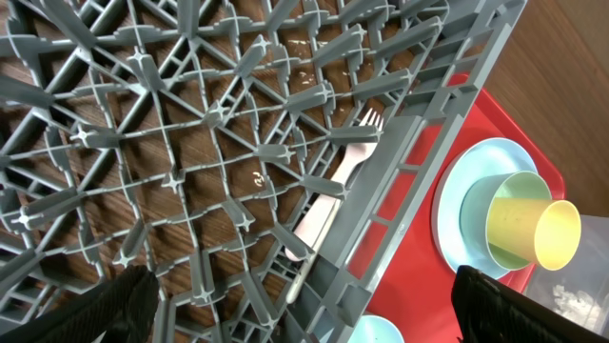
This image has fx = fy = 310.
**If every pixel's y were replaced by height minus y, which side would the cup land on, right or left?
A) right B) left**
A

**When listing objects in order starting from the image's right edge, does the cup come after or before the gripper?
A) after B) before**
B

